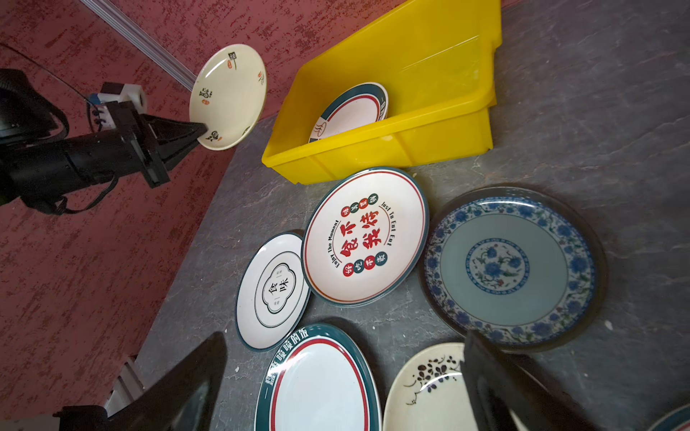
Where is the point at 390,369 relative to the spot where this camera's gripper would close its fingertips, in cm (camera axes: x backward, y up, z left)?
(-16.8, -11.2, -5.5)

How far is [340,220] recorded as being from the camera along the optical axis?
391 millimetres

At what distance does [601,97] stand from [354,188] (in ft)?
0.989

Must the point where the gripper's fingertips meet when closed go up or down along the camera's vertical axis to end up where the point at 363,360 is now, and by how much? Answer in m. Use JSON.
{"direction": "down", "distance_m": 0.104}

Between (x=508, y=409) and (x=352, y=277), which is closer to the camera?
(x=508, y=409)

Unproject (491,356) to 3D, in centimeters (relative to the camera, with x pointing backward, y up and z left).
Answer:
(-7.8, -4.4, -4.8)

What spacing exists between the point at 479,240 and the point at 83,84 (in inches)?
35.62

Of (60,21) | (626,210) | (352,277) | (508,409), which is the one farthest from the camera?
(60,21)

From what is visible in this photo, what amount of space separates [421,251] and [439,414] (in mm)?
140

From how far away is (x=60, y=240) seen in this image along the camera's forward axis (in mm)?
550

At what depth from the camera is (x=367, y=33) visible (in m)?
0.424

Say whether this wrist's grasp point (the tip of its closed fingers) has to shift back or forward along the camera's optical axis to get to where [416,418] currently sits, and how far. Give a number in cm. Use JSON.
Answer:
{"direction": "forward", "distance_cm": 13.3}

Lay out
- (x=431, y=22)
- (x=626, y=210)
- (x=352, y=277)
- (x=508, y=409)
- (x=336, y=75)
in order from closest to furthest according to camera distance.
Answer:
(x=508, y=409), (x=626, y=210), (x=352, y=277), (x=431, y=22), (x=336, y=75)

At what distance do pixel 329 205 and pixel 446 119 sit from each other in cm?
21.6

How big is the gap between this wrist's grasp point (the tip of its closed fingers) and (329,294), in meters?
0.232

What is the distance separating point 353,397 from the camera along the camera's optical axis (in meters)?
0.266

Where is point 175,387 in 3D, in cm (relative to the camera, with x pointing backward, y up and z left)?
(-6.8, -4.7, 4.6)

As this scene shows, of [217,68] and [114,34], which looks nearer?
[217,68]

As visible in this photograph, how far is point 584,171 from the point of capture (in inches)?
9.34

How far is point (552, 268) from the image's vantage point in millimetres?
217

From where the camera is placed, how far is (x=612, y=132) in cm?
23.7

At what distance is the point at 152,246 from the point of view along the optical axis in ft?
2.249

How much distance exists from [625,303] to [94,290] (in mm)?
922

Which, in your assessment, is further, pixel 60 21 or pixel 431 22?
pixel 60 21

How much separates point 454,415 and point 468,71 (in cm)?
41.1

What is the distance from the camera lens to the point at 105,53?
24.60 inches

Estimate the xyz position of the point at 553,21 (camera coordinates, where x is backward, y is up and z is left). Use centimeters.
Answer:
(-32.8, 24.1, -28.9)
